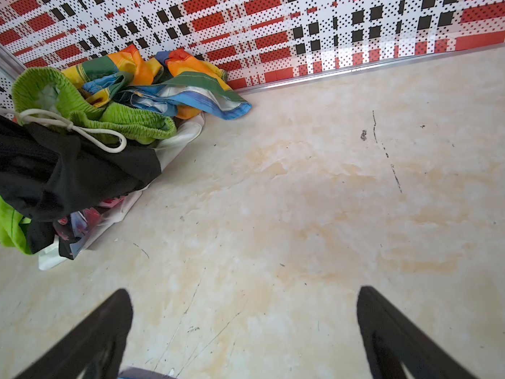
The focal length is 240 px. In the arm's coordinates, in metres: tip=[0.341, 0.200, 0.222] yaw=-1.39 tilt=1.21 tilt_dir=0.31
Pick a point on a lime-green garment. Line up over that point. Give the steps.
Lime-green garment: pixel (42, 90)
Where the gripper would land: (311, 359)
Gap right in the image ~ -0.287 m
Gap up in the image ~ 0.268 m
Image right, in the arm's axes = (cos(yaw), sin(yaw)) = (cos(-1.39), sin(-1.39)) = (0.180, -0.984)
Image up, in the arm's axes = (-sin(yaw), cos(yaw)) = (0.984, 0.180)
Move = gap right * image right + gap up * image up = -0.287 * (0.180, -0.984) + 0.268 * (0.984, 0.180) = (0.212, 0.331) m
New position = tip + move = (0.341, 0.200) + (0.212, 0.331) = (0.553, 0.531) m
Distance to move = sqrt(0.212**2 + 0.331**2) = 0.393 m
Lined up before moving (within 0.02 m)? 0.393 >= 0.02, so no
